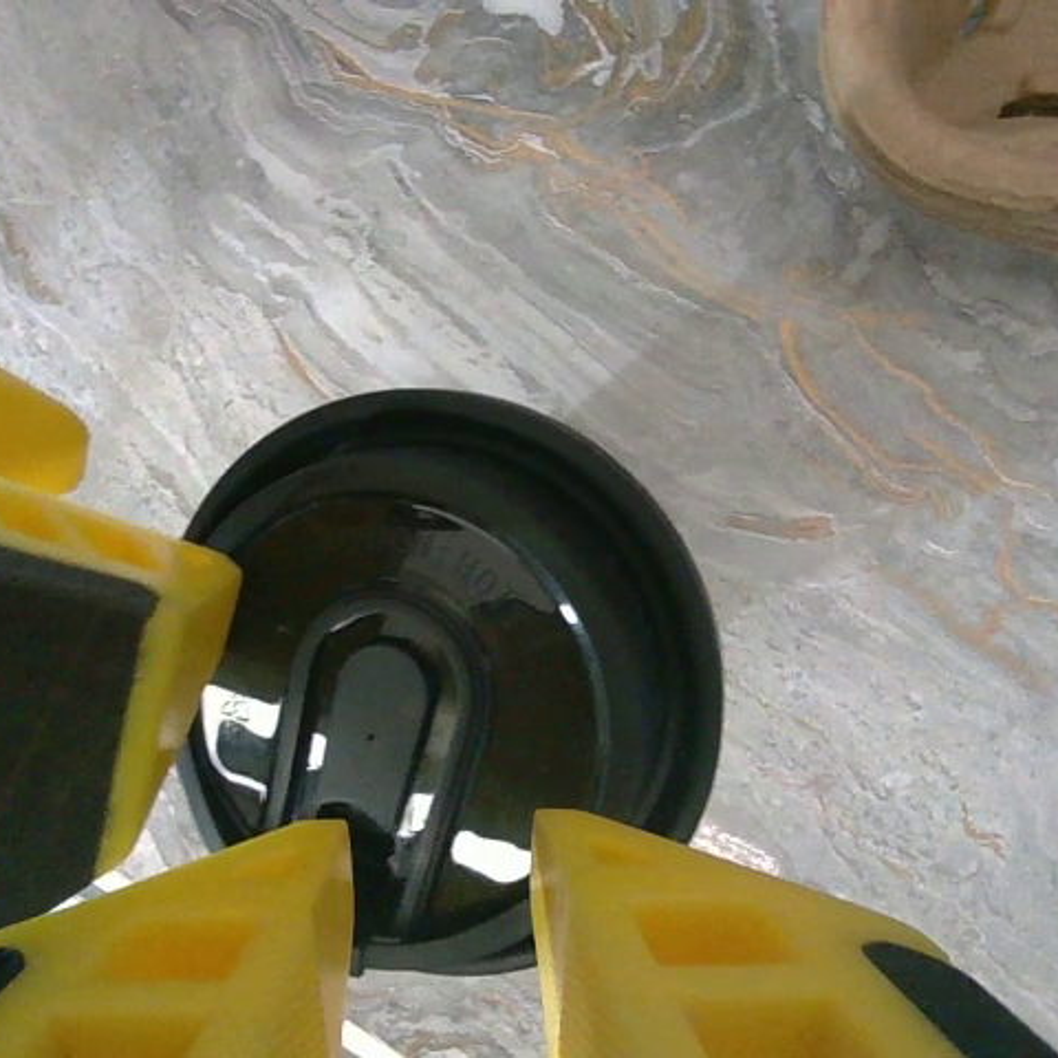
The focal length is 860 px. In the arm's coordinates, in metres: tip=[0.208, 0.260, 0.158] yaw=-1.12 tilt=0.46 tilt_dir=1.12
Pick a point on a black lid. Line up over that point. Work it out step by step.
Black lid: at (452, 664)
Going straight down, the gripper lands at: (483, 793)
Offset right in the picture ≈ -0.004 m
Offset up in the picture ≈ 0.017 m
Picture right, in the arm's axes = (cos(yaw), sin(yaw)) = (cos(-1.12), sin(-1.12)) = (0.436, -0.900)
Picture up, in the arm's axes = (-sin(yaw), cos(yaw)) = (0.900, 0.436)
Move = offset right × picture right + offset up × picture up = -0.004 × (0.436, -0.900) + 0.017 × (0.900, 0.436) = (0.014, 0.011) m
Goal = tip + move = (0.208, 0.260) + (0.014, 0.011) = (0.222, 0.271) m
Distance to move = √(0.014² + 0.011²) = 0.018 m
Lined up before moving (within 0.02 m)? 0.018 < 0.02, so yes
